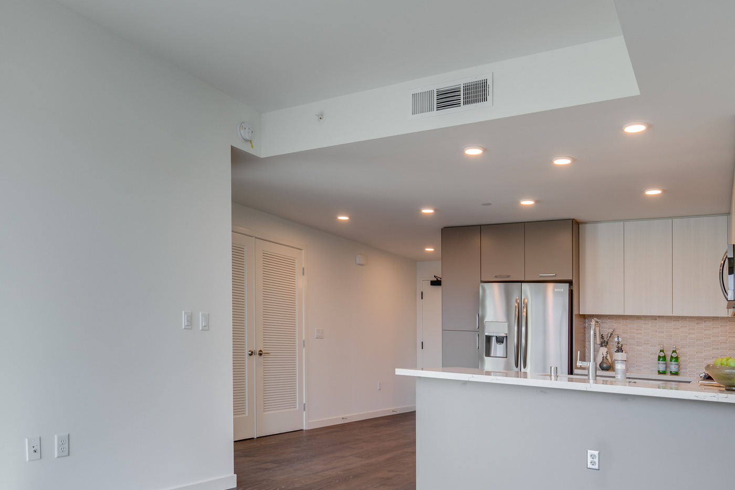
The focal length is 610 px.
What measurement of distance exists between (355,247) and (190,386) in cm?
442

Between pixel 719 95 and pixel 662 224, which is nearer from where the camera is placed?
pixel 719 95

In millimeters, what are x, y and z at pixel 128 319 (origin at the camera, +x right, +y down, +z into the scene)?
(-1400, 443, 3569)

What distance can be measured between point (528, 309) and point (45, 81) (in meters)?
4.91

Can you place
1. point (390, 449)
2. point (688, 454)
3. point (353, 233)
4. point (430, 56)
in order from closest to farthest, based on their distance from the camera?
point (688, 454) < point (430, 56) < point (390, 449) < point (353, 233)

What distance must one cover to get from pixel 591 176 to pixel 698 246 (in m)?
2.16

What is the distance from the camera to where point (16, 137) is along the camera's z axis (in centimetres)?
313

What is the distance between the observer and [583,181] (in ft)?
16.1

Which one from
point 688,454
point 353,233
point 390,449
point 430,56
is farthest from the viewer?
point 353,233

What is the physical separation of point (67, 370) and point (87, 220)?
83 centimetres

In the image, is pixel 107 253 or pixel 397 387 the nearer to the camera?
pixel 107 253

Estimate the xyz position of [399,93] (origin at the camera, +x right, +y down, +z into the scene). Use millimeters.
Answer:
(206, -973, 3984)

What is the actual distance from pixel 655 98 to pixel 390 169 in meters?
2.02

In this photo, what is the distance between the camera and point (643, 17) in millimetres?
2394

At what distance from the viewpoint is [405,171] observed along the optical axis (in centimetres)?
474

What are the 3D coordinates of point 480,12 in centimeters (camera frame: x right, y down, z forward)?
(57, -117, 316)

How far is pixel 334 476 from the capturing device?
455 cm

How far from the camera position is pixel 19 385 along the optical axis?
2997 millimetres

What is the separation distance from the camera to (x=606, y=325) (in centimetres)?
668

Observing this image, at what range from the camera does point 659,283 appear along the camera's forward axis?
6.23 meters

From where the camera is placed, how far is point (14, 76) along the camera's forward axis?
3.16 metres

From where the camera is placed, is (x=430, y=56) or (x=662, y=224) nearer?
(x=430, y=56)

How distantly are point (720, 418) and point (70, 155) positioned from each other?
3.65m
